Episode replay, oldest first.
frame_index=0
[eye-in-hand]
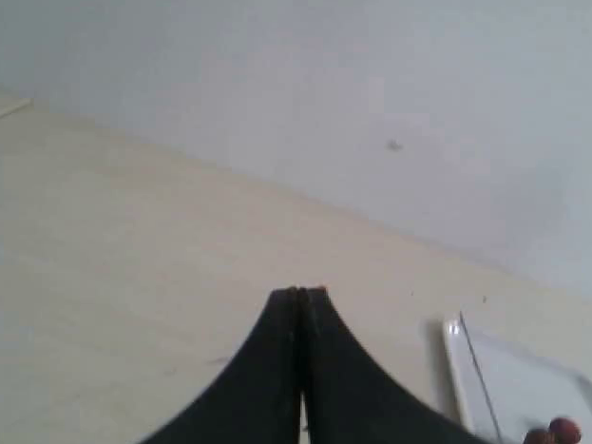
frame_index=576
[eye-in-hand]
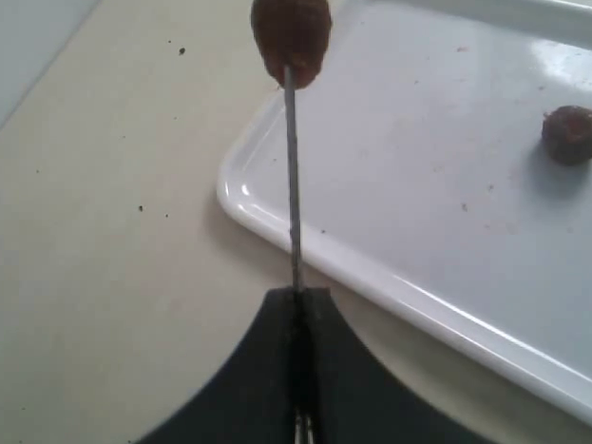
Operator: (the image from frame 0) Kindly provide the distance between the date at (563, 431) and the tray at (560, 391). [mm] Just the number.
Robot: 101
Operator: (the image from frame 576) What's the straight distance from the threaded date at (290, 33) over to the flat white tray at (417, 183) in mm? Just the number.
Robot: 157
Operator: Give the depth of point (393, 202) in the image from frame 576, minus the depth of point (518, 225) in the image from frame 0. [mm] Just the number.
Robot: -461
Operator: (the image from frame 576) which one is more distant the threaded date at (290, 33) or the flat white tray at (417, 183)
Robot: flat white tray
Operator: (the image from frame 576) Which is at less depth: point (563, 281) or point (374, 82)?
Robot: point (563, 281)
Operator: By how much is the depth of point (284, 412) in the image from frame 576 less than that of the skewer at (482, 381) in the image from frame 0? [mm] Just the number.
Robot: 419
